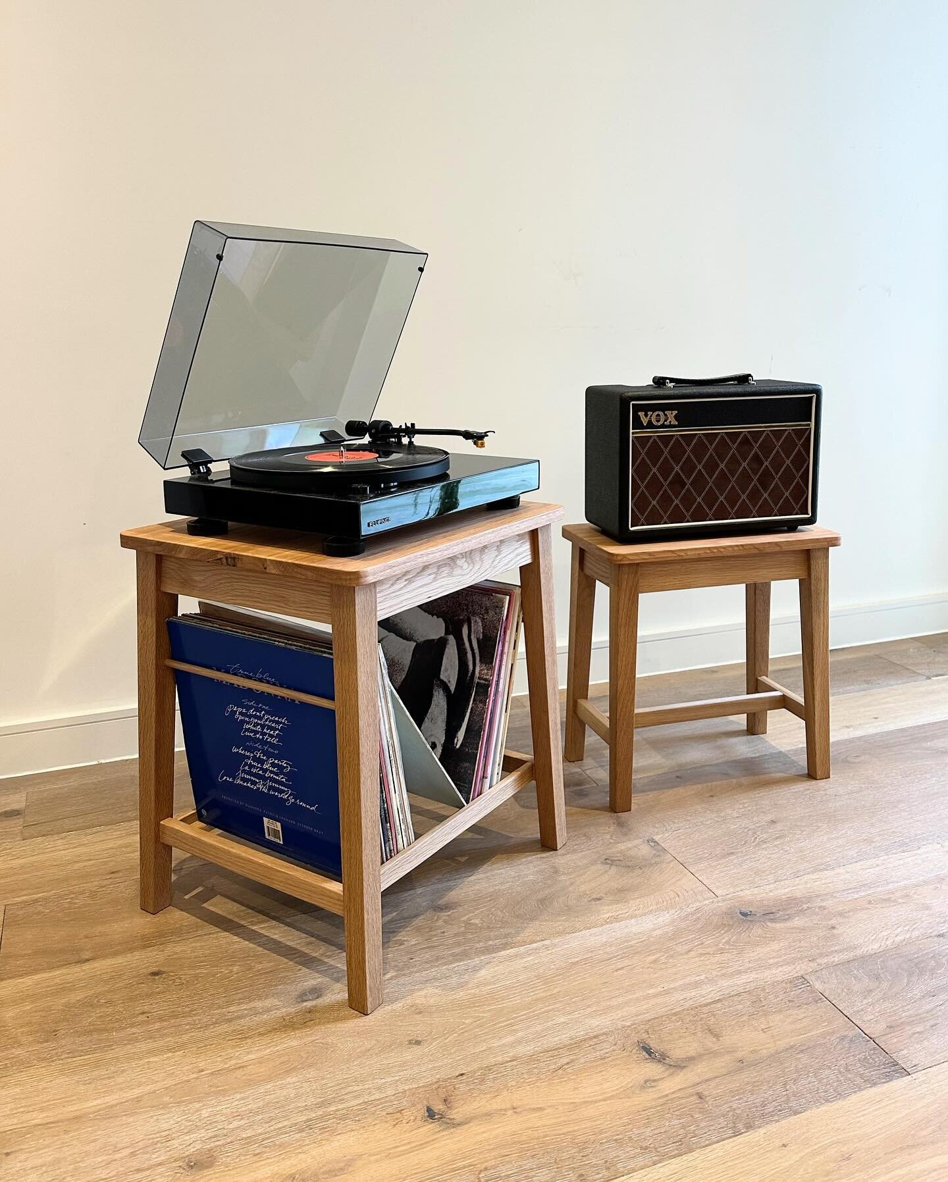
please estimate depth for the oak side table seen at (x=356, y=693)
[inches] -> About 77.9 in.
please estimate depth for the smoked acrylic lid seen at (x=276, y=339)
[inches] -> About 88.2 in.
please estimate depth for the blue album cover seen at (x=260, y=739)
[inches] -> About 84.7 in.
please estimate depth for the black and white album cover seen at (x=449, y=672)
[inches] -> About 93.1 in.
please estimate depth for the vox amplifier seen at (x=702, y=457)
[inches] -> About 99.6 in.
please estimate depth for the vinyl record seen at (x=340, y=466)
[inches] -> About 80.7 in.
